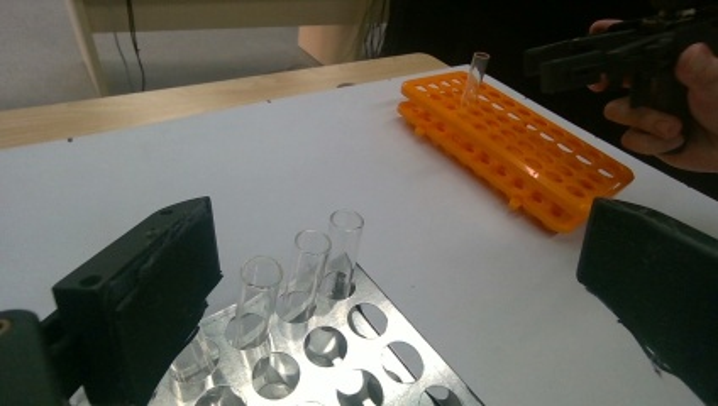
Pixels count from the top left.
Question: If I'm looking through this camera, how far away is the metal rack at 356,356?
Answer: It's about 15.6 cm away.

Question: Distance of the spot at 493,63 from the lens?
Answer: The depth is 125.9 cm.

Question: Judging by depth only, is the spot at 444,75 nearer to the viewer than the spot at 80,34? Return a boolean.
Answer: true

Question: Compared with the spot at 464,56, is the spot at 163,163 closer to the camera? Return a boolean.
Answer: true

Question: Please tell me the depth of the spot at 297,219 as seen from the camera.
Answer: Depth: 30.9 cm.

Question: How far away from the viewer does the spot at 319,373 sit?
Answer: Depth: 14.8 cm.

